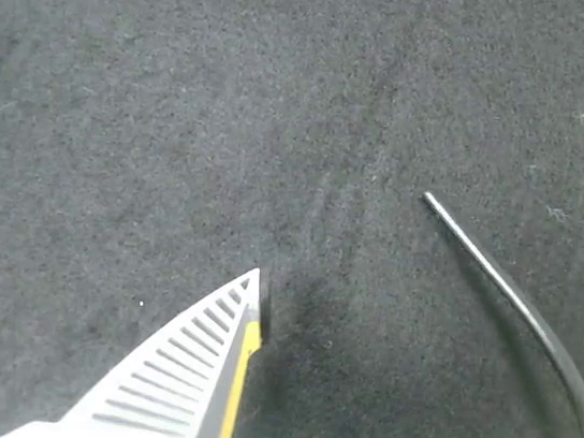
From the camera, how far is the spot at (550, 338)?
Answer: 15.3 cm
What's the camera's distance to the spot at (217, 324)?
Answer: 10.9 cm
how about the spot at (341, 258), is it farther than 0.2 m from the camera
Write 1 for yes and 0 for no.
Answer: 0
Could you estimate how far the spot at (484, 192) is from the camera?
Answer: 16.6 cm
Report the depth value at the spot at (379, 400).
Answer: 14.4 cm
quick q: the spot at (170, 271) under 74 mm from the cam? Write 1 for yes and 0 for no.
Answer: 0
